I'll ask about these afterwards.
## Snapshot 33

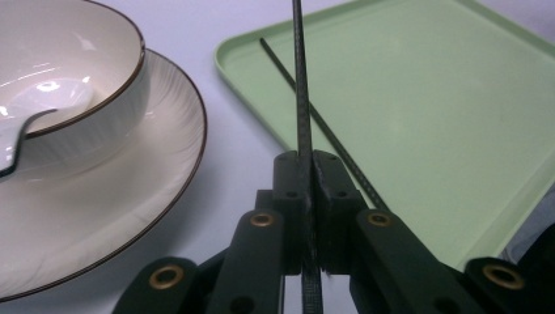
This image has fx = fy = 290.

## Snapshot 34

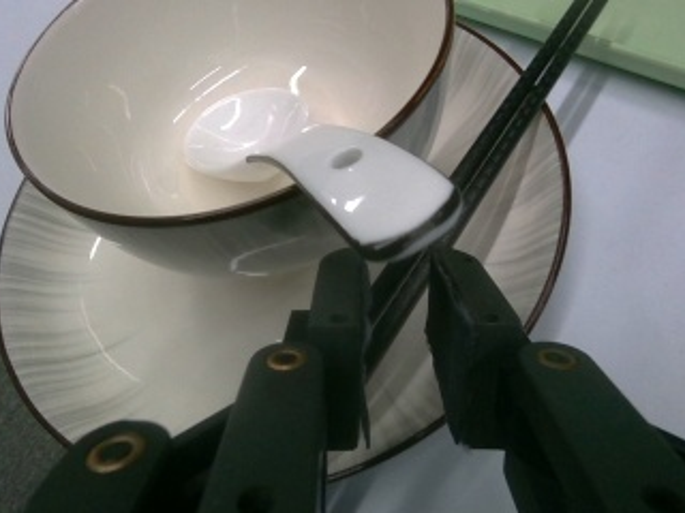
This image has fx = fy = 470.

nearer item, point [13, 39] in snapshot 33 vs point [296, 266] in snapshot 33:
point [296, 266] in snapshot 33
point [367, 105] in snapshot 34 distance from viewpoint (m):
0.15
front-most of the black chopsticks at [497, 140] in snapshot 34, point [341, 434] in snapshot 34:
point [341, 434] in snapshot 34
